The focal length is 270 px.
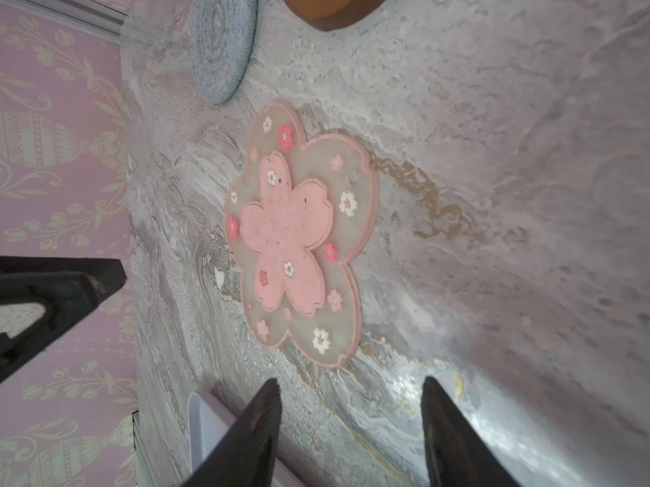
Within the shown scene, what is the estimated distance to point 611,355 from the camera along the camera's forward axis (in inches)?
2.78

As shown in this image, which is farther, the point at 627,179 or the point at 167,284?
the point at 167,284

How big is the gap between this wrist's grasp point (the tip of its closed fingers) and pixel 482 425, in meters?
0.053

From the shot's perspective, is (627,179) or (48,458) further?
(48,458)

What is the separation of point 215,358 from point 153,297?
0.736 feet

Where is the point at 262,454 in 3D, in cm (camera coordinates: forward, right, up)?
(8.1, -1.7, -5.6)

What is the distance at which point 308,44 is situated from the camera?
0.498 feet

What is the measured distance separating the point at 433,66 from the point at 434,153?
0.031 m

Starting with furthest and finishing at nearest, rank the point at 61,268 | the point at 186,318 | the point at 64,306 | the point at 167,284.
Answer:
the point at 167,284 > the point at 186,318 > the point at 61,268 > the point at 64,306

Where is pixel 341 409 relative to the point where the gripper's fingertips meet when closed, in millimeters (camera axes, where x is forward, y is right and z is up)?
(59, 3, -38)

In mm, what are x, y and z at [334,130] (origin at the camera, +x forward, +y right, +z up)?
(142, 6, 55)

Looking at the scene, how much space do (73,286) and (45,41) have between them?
600 mm

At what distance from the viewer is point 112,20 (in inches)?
20.02

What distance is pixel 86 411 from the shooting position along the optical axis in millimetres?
597

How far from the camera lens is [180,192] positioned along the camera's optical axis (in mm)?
319

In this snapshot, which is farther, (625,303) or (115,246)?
(115,246)

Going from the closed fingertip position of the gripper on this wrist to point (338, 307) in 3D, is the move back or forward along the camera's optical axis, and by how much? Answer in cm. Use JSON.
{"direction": "forward", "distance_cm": 5.2}

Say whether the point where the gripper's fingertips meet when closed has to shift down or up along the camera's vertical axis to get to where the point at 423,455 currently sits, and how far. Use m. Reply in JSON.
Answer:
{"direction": "down", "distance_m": 0.038}

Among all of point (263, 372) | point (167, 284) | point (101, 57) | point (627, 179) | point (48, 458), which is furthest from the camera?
point (48, 458)

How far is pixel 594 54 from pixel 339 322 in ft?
0.448

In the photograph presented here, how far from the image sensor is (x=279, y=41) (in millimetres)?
171

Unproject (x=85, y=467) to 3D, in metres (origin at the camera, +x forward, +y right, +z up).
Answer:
(0.610, -0.480, -0.424)

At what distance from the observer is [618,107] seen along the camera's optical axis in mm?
65

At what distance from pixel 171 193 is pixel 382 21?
12.14 inches

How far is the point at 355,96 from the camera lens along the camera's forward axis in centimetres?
13.0

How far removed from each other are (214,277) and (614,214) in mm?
272

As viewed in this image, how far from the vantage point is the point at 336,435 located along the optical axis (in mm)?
159
